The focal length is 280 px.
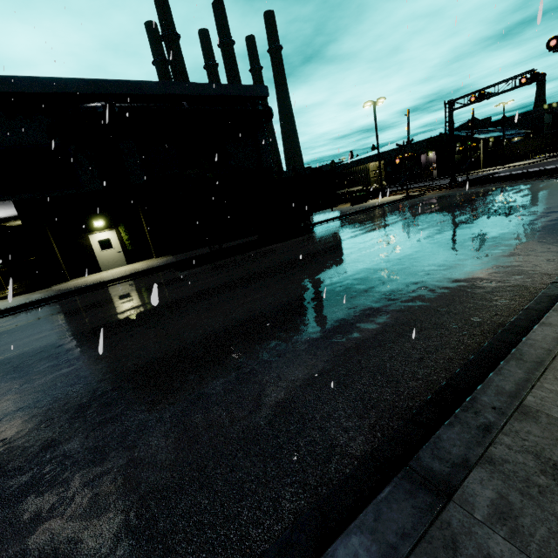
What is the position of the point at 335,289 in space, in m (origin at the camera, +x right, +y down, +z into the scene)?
(1.43, 0.28, 7.08)

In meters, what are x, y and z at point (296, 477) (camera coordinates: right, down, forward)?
(0.16, 1.82, 2.57)

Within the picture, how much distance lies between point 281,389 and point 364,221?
16586 mm

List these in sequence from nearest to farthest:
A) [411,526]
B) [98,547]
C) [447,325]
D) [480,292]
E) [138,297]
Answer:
[411,526]
[98,547]
[447,325]
[480,292]
[138,297]

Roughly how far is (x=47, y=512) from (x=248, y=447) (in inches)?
79.4

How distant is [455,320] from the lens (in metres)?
4.59

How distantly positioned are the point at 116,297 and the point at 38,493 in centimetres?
929

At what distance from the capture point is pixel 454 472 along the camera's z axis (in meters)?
2.05

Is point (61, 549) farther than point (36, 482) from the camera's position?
No

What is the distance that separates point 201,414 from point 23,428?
284cm

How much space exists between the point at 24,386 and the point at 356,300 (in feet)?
22.4

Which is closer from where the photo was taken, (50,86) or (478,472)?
(478,472)

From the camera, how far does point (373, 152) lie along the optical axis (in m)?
72.0

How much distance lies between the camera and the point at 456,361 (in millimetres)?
3637

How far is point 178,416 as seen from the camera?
3.69 metres

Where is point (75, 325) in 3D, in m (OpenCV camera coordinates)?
(-6.28, 1.44, 8.61)

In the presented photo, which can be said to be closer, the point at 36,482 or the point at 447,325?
the point at 36,482

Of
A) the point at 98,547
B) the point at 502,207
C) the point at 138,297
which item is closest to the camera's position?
the point at 98,547

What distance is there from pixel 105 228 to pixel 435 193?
28397mm

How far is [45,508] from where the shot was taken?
277cm

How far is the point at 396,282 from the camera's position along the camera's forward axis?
6762mm

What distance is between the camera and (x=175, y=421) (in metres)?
3.60

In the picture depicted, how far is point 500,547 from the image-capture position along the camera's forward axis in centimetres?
163
